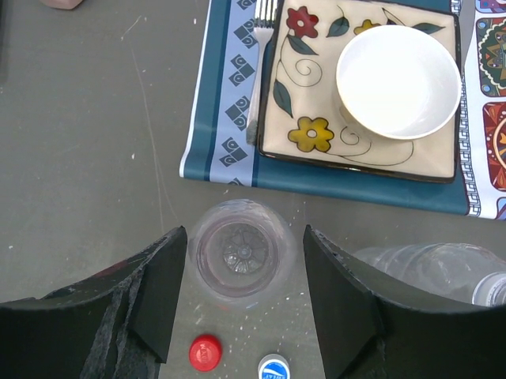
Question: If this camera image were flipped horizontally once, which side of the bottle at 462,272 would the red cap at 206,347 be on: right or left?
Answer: right

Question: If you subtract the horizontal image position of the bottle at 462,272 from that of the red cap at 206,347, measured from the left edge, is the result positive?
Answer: no

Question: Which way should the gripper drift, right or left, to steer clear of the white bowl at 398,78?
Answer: left

